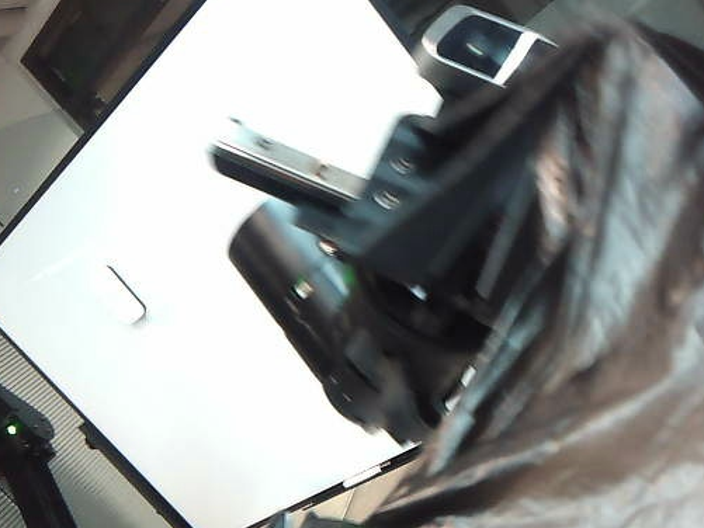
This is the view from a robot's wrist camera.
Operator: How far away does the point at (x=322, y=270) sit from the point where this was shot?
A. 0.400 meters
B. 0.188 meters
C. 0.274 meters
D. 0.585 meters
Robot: C
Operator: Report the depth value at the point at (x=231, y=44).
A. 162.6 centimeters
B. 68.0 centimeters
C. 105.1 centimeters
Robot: C
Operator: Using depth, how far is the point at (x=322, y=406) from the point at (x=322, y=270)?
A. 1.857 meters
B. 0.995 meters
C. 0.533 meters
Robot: B
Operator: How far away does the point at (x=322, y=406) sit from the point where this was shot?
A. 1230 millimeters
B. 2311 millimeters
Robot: A
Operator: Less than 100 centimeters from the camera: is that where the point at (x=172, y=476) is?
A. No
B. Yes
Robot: A
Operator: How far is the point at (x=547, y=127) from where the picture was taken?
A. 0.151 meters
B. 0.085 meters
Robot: A
